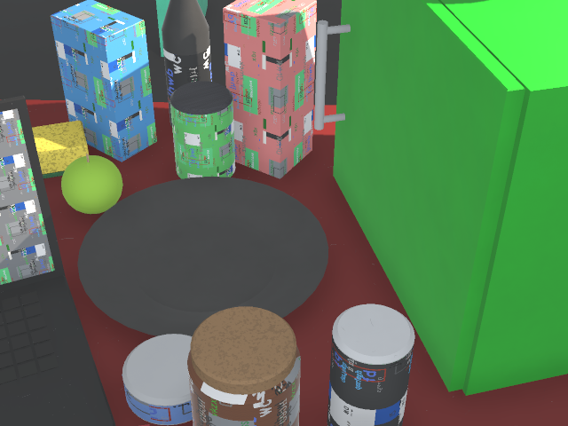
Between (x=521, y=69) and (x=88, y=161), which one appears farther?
(x=88, y=161)

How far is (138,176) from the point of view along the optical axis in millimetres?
1042

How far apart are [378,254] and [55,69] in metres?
2.210

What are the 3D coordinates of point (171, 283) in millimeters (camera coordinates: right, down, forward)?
(-119, 75, 882)

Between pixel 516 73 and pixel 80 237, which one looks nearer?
pixel 516 73

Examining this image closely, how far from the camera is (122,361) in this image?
2.629ft

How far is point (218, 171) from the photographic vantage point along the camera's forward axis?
1.013 metres

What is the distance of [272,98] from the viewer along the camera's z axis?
974 mm

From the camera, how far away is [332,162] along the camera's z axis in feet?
3.502

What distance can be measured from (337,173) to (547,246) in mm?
382

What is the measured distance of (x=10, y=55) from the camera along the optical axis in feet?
9.658

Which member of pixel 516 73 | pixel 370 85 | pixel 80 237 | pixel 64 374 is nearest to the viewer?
pixel 516 73

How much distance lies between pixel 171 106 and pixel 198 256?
0.185 m

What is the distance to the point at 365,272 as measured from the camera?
0.903 metres

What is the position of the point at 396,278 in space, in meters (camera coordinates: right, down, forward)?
(0.116, 0.068, 0.866)

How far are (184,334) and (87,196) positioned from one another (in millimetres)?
231

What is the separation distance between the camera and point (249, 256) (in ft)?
3.007
